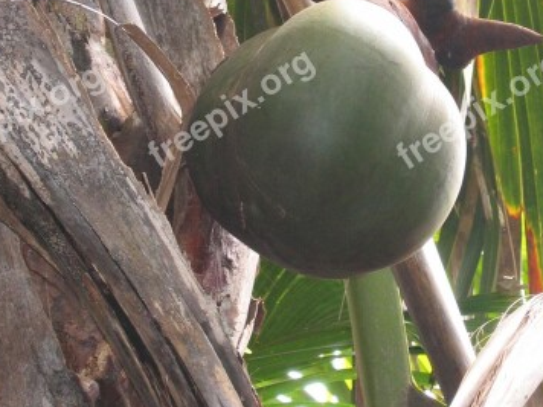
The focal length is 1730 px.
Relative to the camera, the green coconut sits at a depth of 5.6 ft.
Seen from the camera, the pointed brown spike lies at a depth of 6.1 ft.
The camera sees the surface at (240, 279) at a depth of 6.2 ft.
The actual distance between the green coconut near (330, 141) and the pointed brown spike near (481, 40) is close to 0.9 ft.
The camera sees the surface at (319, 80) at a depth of 5.6 ft.
